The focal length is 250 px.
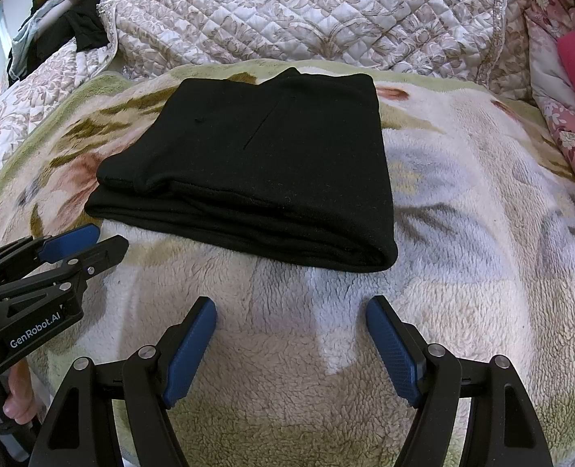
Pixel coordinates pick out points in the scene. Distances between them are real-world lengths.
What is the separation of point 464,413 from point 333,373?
7.1 cm

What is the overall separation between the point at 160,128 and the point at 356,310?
0.21m

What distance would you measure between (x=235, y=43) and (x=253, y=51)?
3.7 cm

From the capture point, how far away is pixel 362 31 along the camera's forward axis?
28.2 centimetres

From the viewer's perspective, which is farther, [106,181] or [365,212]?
[106,181]

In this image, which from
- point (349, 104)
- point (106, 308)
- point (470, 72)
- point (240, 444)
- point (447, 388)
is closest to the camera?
point (447, 388)

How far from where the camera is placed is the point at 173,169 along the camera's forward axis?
0.432 feet

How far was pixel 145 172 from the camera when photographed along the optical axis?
0.443 ft

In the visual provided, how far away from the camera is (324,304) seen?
0.12 metres

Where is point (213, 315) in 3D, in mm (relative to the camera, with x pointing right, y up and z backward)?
(-35, -38, -108)

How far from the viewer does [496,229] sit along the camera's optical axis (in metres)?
0.13

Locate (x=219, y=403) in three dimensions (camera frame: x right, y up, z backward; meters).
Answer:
(-0.031, -0.077, -0.091)

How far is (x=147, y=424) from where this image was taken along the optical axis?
41 mm

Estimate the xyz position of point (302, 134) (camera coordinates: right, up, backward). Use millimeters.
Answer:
(9, 65, -154)

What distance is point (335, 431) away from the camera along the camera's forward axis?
3.16 inches

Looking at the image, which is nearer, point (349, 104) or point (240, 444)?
point (240, 444)

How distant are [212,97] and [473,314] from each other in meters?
0.27

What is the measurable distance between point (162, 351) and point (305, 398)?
0.06 meters

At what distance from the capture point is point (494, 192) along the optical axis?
149 mm

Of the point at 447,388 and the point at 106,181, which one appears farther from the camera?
the point at 106,181

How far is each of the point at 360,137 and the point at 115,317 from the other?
0.19 m

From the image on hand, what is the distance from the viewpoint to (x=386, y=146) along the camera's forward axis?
0.18m

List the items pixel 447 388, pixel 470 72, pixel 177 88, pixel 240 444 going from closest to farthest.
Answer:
pixel 447 388
pixel 240 444
pixel 177 88
pixel 470 72
